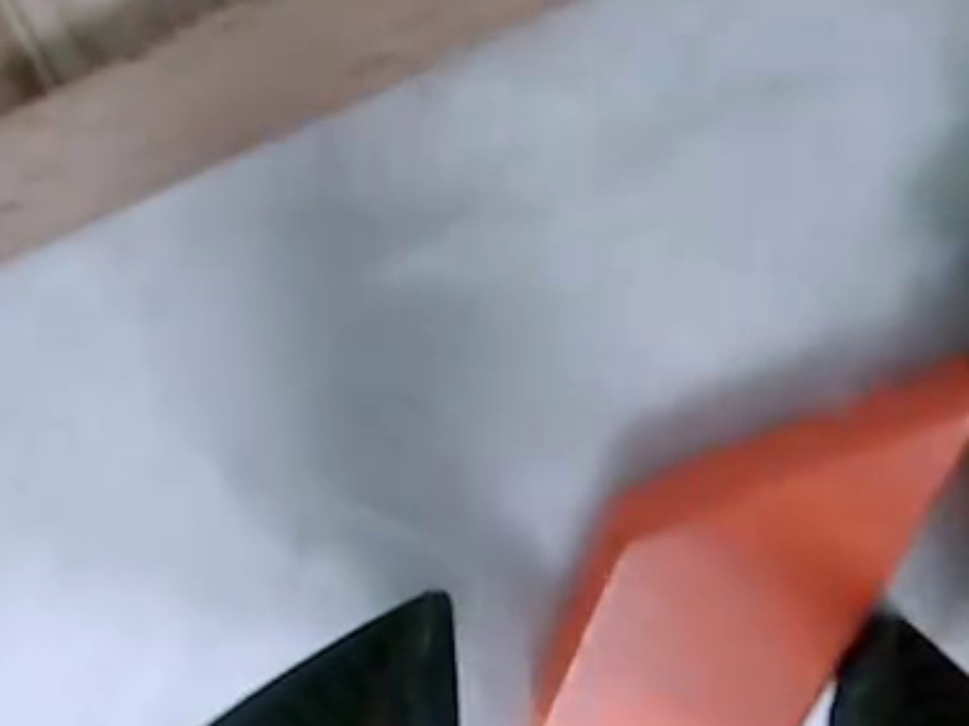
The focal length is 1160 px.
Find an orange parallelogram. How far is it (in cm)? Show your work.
Location: (745, 623)
Opposite edges: (590, 547), (826, 686)
Apparent size = √((826 − 590)² + (686 − 547)²) = 274 px
Physical size ≈ 2.9 cm
Depth = focal length × physical size ÷ apparent size = 1160 × 2.9 ÷ 274 = 12.3 cm
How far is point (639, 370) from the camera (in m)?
0.108
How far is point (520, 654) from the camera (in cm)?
12.3
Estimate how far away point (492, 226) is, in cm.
10.3
